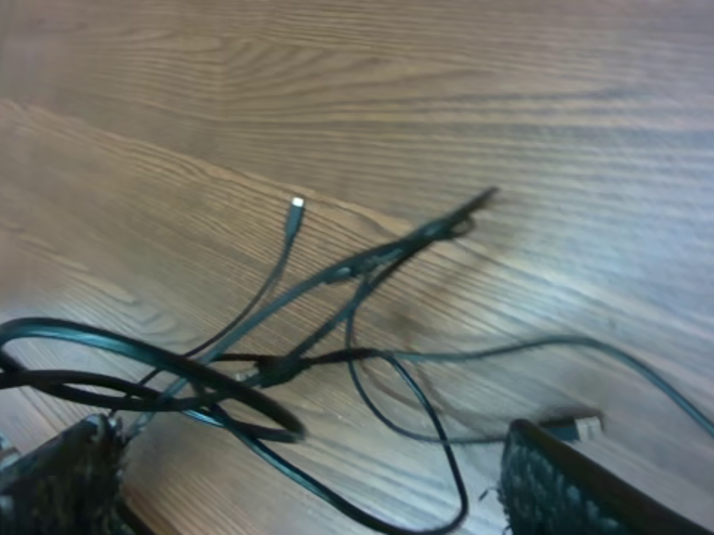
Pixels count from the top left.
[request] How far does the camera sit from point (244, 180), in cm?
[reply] About 44.7 cm from the camera.
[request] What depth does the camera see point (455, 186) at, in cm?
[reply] It's about 35.6 cm away.
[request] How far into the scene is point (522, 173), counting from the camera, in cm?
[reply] Depth: 33.6 cm.
